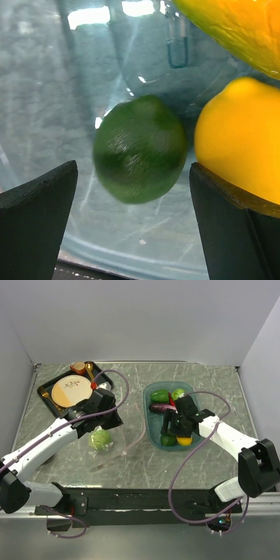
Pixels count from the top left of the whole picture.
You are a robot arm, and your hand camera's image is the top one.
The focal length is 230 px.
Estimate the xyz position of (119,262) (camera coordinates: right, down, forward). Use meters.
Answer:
(-0.026, 0.159, 0.296)

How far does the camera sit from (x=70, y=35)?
0.599 feet

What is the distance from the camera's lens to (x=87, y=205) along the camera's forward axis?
0.265 m

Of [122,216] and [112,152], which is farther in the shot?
[122,216]

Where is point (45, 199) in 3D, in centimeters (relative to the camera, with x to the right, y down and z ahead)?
(-4.2, 2.6, 10.2)

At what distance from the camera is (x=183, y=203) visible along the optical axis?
224 mm

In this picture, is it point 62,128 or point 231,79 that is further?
point 62,128

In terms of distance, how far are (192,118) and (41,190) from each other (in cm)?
12.7

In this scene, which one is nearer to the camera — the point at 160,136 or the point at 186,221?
the point at 160,136

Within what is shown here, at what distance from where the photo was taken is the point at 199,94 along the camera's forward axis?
6.86 inches

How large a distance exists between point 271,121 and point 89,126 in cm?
15.1

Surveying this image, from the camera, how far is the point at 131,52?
175mm

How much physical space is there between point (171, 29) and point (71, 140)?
138mm

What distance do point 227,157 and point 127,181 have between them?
6.3 cm

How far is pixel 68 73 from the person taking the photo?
19.8cm

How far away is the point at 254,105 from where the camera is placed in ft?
0.411

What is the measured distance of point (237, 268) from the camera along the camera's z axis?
78 millimetres
